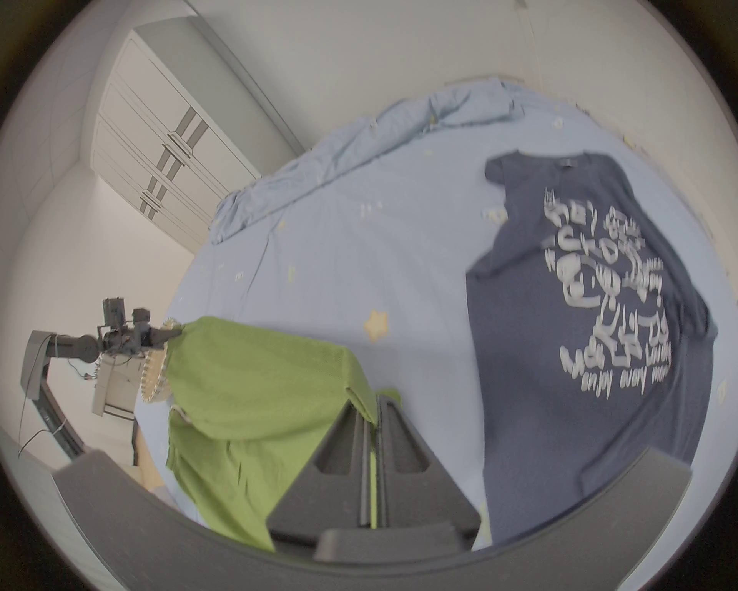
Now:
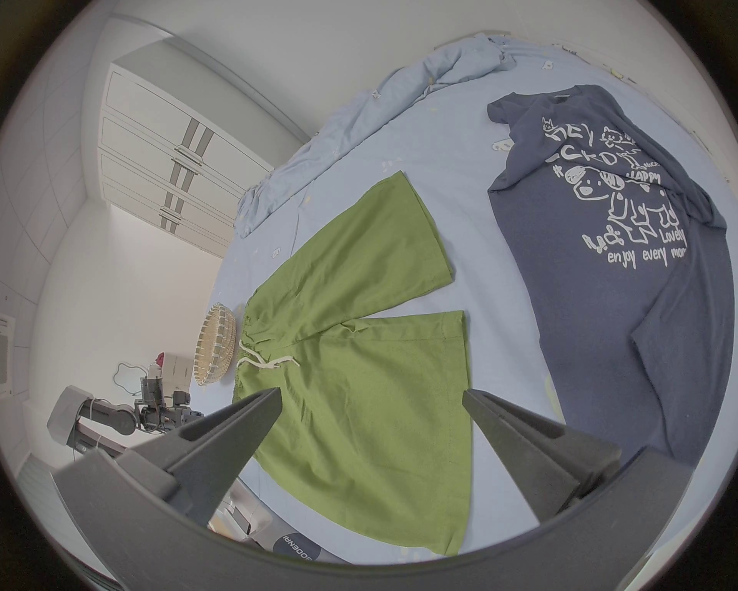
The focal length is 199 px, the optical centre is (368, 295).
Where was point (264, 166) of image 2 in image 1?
[252, 172]
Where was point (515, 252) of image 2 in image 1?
[480, 362]
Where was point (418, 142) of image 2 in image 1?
[404, 190]
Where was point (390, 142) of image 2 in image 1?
[375, 181]
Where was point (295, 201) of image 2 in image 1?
[269, 221]
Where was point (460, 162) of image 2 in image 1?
[443, 226]
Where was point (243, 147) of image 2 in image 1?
[234, 148]
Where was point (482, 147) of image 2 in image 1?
[472, 212]
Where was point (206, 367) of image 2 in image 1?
[154, 380]
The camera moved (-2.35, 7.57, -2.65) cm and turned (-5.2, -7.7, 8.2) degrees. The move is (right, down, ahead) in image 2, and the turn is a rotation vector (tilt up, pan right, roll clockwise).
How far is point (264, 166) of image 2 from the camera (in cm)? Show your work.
Same point in image 1: (252, 172)
Lens distortion: too large to triangulate
Estimated depth ≈ 108.2 cm
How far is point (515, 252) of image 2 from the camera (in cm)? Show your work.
Same point in image 1: (480, 362)
Lens distortion: too large to triangulate
Estimated depth ≈ 18.1 cm
